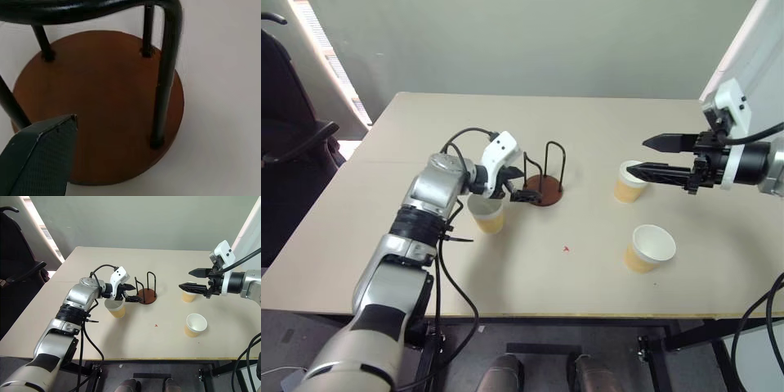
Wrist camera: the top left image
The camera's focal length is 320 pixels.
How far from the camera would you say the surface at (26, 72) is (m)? 0.209 m from the camera.
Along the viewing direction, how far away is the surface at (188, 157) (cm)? 18.3 cm.
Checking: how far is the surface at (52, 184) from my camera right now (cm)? Roughly 8.1 cm.
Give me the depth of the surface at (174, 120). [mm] Looks like 188 mm.
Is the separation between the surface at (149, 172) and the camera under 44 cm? yes
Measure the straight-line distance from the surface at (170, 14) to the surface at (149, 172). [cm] About 11.2 cm, straight-line.
